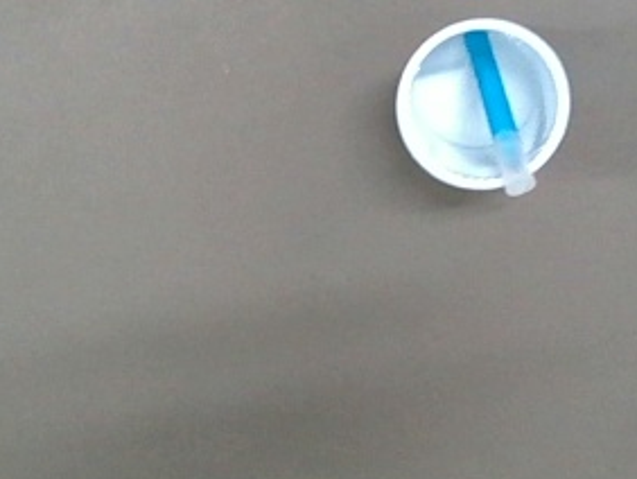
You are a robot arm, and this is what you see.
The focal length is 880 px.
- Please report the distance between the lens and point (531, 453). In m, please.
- 0.609 metres
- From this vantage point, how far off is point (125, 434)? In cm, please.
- 65.7 centimetres
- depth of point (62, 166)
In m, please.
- 0.612 metres
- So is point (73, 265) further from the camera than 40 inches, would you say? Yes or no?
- No
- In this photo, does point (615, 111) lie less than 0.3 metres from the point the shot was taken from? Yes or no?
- No
